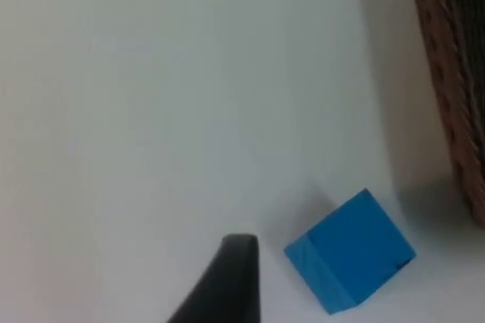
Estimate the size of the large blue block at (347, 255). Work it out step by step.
Real size ~ 6.4 cm
Endpoints: (309, 285), (392, 223)
Size in pixels = sqrt((392 - 309)**2 + (285 - 223)**2) = 104 px
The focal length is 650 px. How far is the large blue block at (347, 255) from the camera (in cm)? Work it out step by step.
Depth = focal length * real size / size in pixels = 650 * 6.4 / 104 = 40.0 cm
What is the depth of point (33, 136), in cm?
40.5
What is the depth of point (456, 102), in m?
0.429
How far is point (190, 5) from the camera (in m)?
0.473
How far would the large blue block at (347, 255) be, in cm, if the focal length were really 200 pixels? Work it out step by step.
Depth = focal length * real size / size in pixels = 200 * 6.4 / 104 = 12.3 cm
